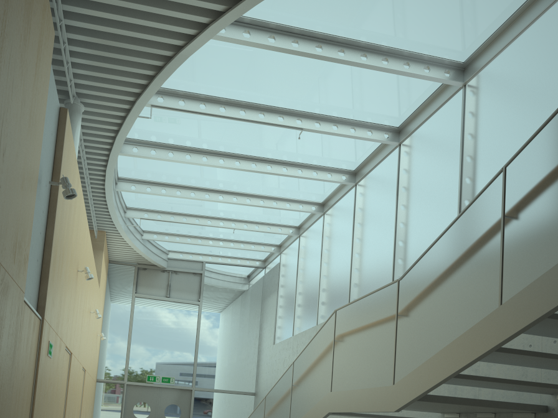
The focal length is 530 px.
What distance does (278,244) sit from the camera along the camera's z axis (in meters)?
15.6

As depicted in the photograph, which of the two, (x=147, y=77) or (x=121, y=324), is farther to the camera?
(x=121, y=324)

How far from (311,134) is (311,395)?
4.67 meters

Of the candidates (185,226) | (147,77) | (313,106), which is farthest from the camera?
(185,226)

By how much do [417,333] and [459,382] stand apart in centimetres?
55

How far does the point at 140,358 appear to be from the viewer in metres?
15.0

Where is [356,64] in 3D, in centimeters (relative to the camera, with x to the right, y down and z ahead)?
(96, -171, 749)

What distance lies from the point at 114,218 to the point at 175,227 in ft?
8.19

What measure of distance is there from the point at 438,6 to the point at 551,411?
463 cm

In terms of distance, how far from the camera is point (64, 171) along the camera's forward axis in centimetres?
563

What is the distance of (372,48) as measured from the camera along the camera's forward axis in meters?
7.58

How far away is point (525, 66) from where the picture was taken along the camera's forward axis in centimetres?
671

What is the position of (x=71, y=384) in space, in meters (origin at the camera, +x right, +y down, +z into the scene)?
(-3.14, 2.54, 7.57)

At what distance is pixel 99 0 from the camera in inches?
239

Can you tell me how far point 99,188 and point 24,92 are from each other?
23.7 ft

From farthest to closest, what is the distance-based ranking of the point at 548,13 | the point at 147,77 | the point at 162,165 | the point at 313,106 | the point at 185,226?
the point at 185,226 → the point at 162,165 → the point at 313,106 → the point at 147,77 → the point at 548,13

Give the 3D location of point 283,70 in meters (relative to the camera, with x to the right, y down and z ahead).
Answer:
(0.05, -1.76, 8.01)

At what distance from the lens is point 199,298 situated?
1618 centimetres

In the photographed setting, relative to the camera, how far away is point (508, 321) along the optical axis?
341 centimetres

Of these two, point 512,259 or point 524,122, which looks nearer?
point 512,259

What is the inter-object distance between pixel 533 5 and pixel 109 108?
5321mm

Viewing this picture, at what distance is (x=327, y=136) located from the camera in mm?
9696
